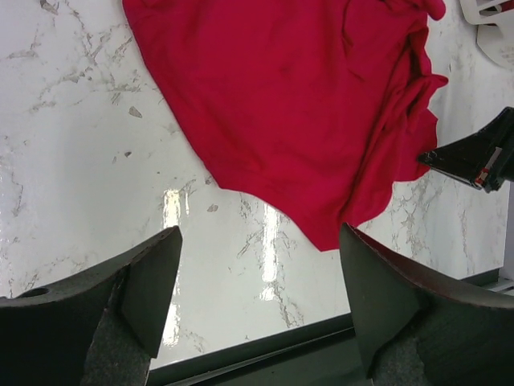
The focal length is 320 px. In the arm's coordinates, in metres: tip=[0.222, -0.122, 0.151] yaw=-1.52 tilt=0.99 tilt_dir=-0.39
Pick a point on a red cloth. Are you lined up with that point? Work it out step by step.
Red cloth: at (299, 98)
Spot straight below the gripper: (167, 213)
Error right in the picture: about 0.133 m
Error up in the picture: about 0.113 m
Picture right, in the arm's axes = (cos(yaw), sin(yaw)) = (cos(-1.52), sin(-1.52)) = (0.051, -0.999)
Picture up, in the arm's axes = (-sin(yaw), cos(yaw)) = (0.999, 0.051)
Move = error right * picture right + error up * picture up = 0.133 * (0.051, -0.999) + 0.113 * (0.999, 0.051) = (0.120, -0.127) m
New position = tip + move = (0.222, -0.122) + (0.120, -0.127) = (0.342, -0.249) m
Distance to move = sqrt(0.120^2 + (-0.127)^2) = 0.175 m
Lined up (within 0.02 m)? 0.175 >= 0.02, so no
